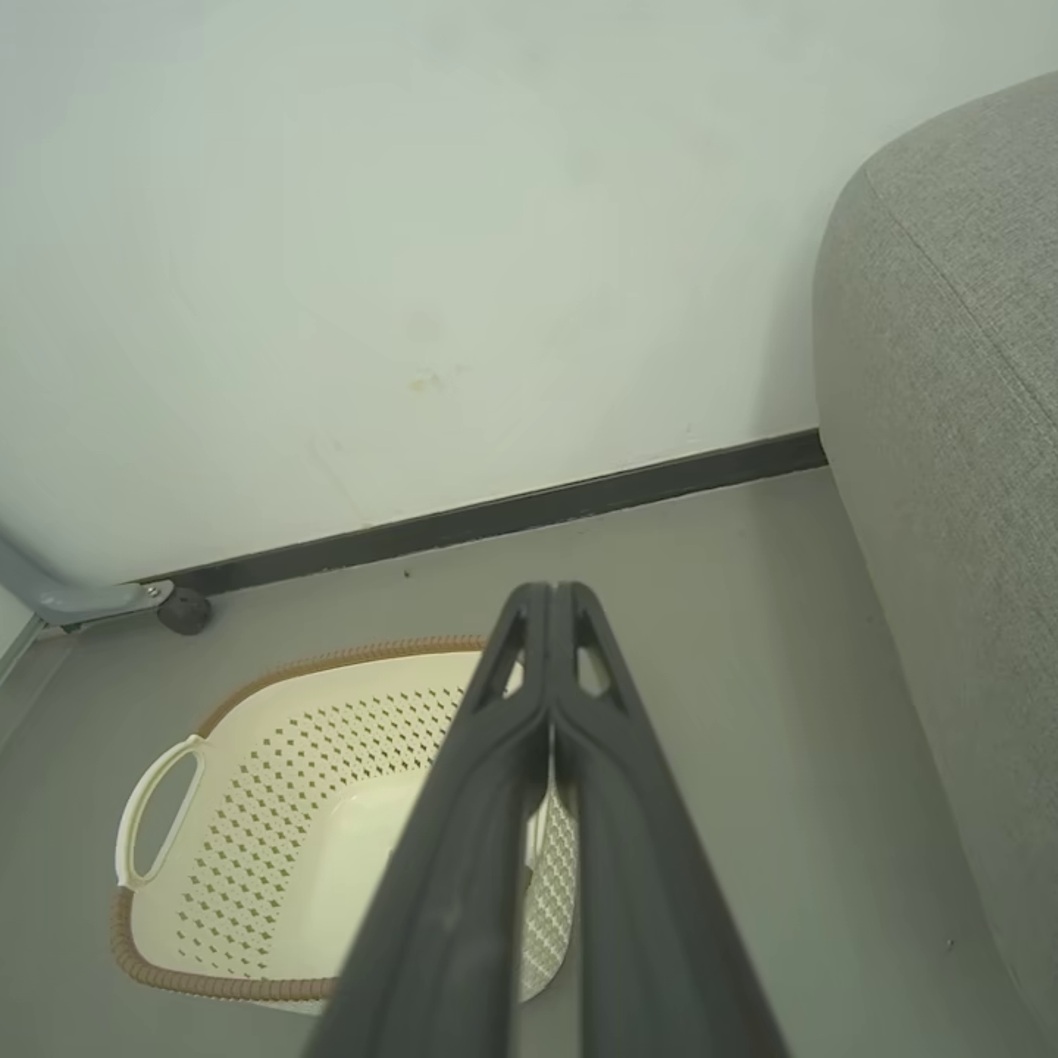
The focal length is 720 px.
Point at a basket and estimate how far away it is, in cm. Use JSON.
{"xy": [237, 916], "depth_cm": 54.8}
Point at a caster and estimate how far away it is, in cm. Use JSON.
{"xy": [185, 612], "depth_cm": 89.4}
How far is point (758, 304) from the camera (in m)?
0.635
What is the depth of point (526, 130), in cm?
54.8
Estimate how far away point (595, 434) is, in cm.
74.6
